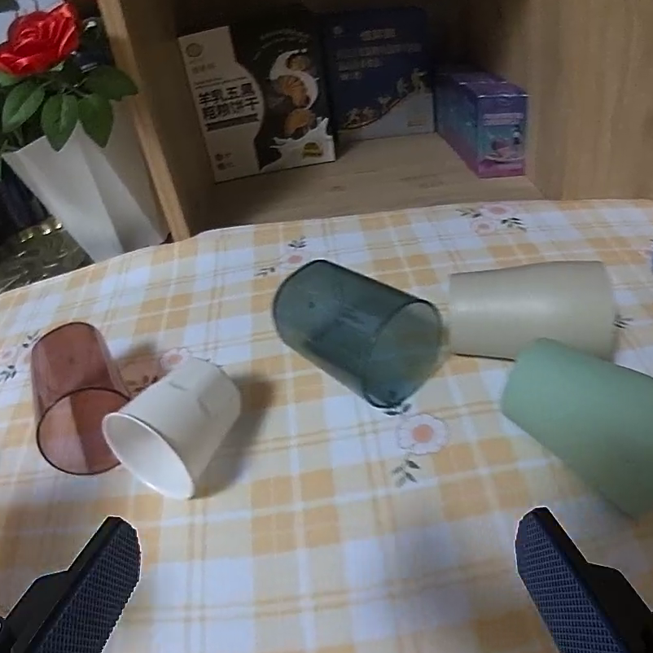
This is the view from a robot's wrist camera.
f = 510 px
(1) Which way would you flick the green cup seen at (623, 431), left or right from the camera's view, to widen its gap to the dark teal cup seen at (379, 339)?
Solution: right
(2) From which side should air be blown at the white cup seen at (170, 431) to move it away from the photo's middle, right or left?
Solution: right
(3) If someone who confuses left with right were asked to point at the object on the left here, which would they point at, the dark teal cup seen at (379, 339) or the green cup seen at (623, 431)?
Solution: the green cup
(4) In normalised coordinates running from -1 at the right edge to +1 at the left edge, is the white cup seen at (170, 431)'s horizontal coordinate negative or positive?
Solution: positive
